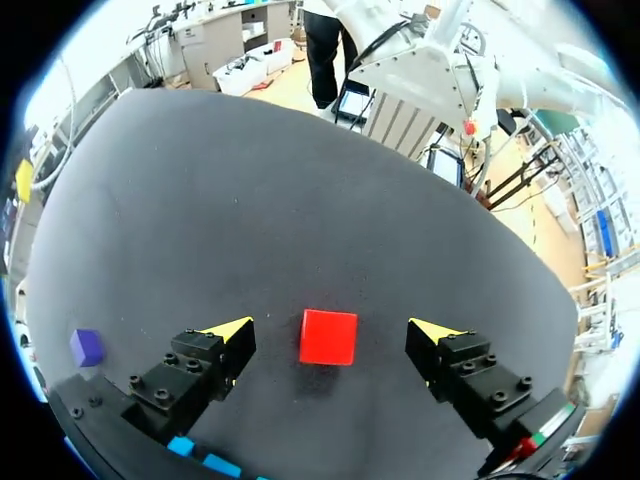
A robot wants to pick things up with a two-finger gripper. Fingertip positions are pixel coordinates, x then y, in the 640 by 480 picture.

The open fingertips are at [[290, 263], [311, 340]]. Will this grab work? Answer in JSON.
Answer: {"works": false, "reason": "finger_hits_object"}

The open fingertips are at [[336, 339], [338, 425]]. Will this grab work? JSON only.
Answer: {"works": false, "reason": "finger_hits_object"}

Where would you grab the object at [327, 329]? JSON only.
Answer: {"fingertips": [[283, 331], [363, 335]]}

